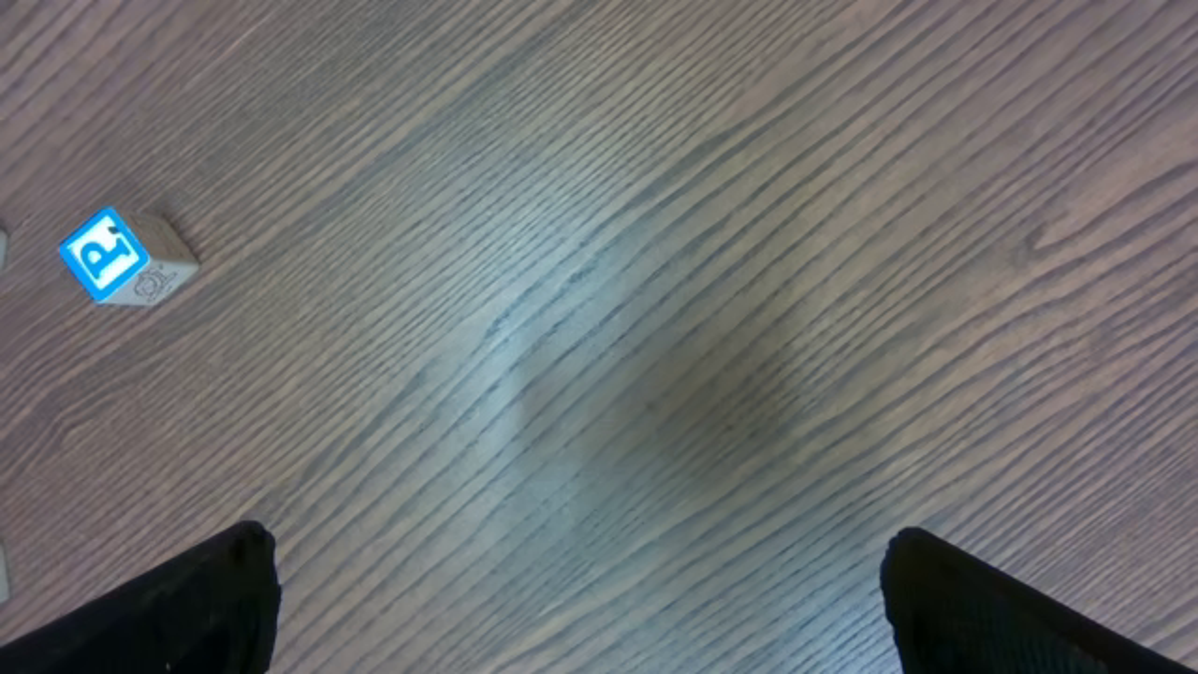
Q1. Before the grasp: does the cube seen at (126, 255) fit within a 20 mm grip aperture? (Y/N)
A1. N

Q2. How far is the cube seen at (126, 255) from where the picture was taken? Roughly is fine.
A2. Its depth is about 249 mm.

